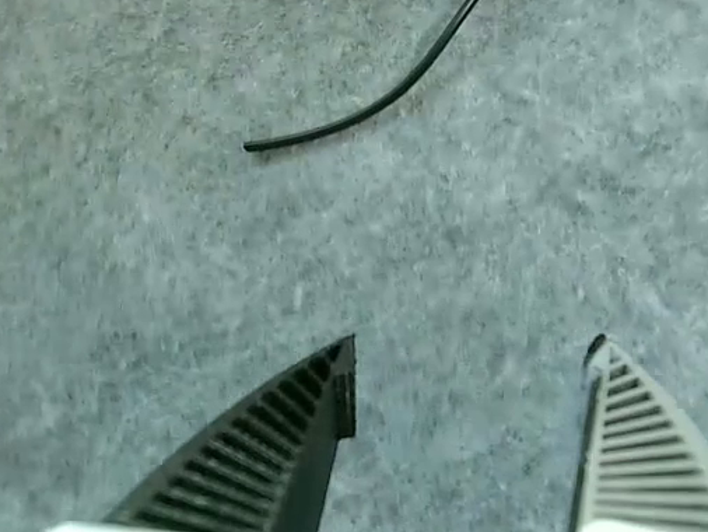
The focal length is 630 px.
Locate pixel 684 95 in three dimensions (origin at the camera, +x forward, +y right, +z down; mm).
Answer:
(188, 100, -52)

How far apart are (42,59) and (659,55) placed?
0.735ft

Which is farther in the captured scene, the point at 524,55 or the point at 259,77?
the point at 259,77

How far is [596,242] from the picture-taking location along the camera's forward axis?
18.6 centimetres

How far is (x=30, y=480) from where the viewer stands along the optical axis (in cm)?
21.7

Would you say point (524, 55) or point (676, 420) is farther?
point (524, 55)

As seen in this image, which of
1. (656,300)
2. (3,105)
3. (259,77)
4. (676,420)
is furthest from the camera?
(3,105)

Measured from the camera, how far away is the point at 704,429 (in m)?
0.17

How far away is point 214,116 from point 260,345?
8.4cm

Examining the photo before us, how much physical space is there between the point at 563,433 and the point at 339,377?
0.306 feet

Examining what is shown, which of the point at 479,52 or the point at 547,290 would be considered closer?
the point at 547,290

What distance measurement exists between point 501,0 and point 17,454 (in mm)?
223

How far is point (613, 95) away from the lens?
193 millimetres

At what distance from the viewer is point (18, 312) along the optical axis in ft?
0.76

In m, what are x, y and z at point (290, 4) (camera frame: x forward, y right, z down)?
(0.229, -0.023, -0.094)

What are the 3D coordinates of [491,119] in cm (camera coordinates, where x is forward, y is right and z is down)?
(20.2, 4.4, -4.7)

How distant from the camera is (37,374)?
8.84 inches

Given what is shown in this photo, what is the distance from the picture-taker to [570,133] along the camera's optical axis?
194 millimetres

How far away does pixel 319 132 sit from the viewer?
0.701 feet

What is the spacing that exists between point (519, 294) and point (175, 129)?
5.29 inches

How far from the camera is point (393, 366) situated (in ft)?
0.64

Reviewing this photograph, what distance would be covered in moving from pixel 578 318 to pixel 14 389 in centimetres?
19.0

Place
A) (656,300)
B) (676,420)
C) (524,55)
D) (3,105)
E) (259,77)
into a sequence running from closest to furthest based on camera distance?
1. (676,420)
2. (656,300)
3. (524,55)
4. (259,77)
5. (3,105)
